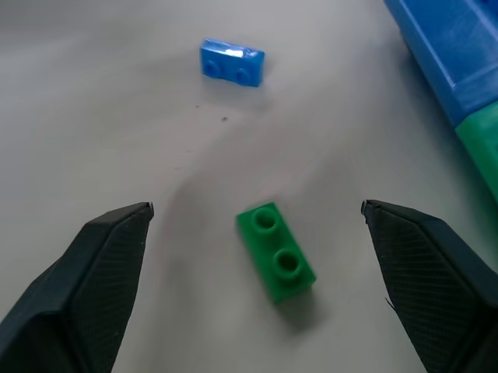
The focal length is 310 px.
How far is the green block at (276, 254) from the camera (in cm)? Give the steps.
Physical size ~ 3.2 cm
Edges: (254, 209), (296, 293)
Apparent size = sqrt((296 - 254)**2 + (293 - 209)**2) = 94 px
Distance from the camera = focal length * physical size / apparent size = 310 * 3.2 / 94 = 10.6 cm
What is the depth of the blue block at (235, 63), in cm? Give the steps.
Physical size ~ 3.2 cm
Edges: (200, 54), (262, 70)
Apparent size = sqrt((262 - 200)**2 + (70 - 54)**2) = 64 px
Distance from the camera = focal length * physical size / apparent size = 310 * 3.2 / 64 = 15.5 cm
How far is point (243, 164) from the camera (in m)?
0.130
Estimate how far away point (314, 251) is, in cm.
10.6
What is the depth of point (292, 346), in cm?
9.2
